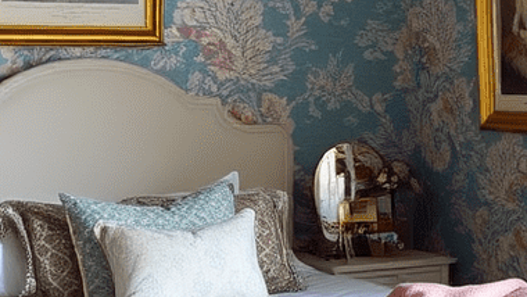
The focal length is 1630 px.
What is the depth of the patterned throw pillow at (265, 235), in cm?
518.4
